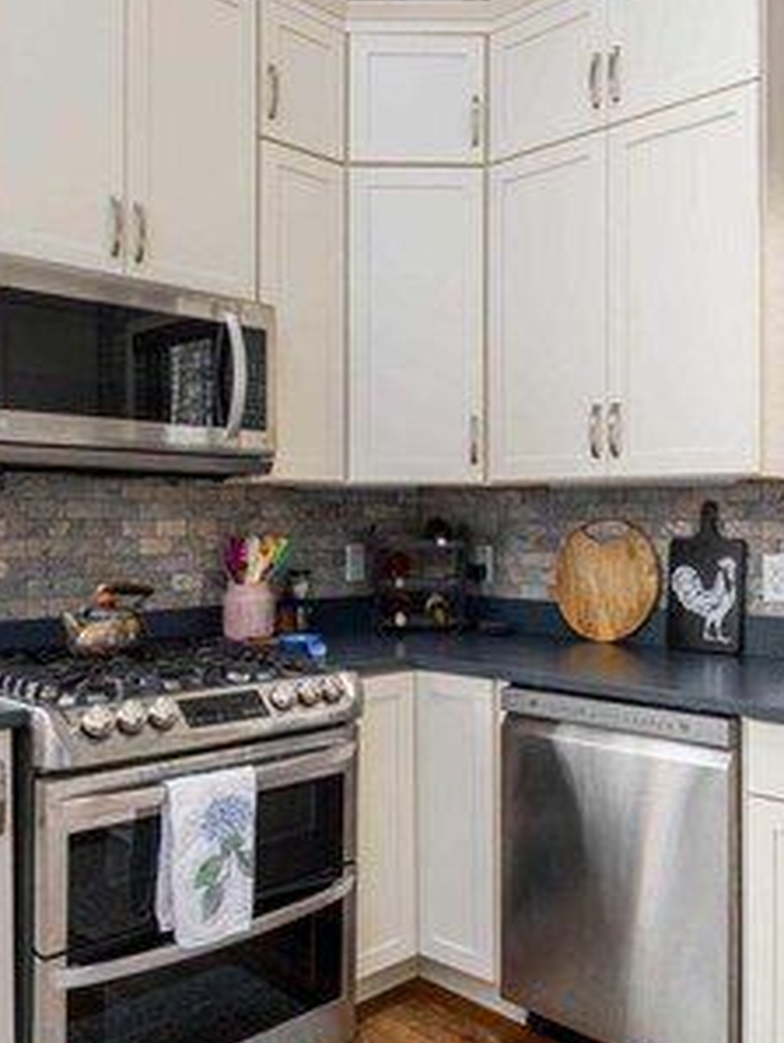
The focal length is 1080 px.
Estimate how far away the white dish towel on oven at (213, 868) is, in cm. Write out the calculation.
Opposite edges: (207, 771), (204, 947)
True span ≈ 35.8 cm
Span in pixels = sqrt((207 - 204)^2 + (947 - 771)^2) = 176 px
Distance = focal length * true span / span in pixels = 1080 * 35.8 / 176 = 219.7 cm
